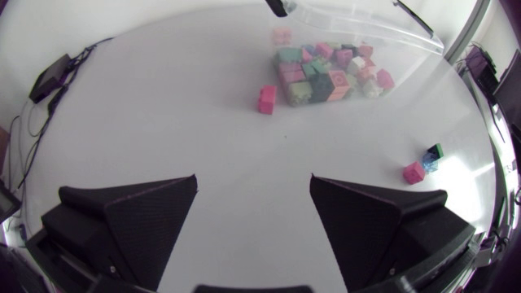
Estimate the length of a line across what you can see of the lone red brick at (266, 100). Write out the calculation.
Actual span ≈ 4.3 cm
Edges: (264, 113), (269, 85)
Span in the image = √((269 − 264)² + (113 − 85)²) = 28 px
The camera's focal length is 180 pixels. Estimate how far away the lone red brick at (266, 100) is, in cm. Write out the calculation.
Depth = focal length × actual span ÷ span in the image = 180 × 4.3 ÷ 28 = 27.6 cm
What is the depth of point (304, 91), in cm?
25.6
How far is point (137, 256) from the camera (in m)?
0.048
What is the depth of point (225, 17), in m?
0.425
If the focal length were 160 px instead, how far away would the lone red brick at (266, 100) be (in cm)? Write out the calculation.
Depth = focal length × actual span ÷ span in the image = 160 × 4.3 ÷ 28 = 24.6 cm
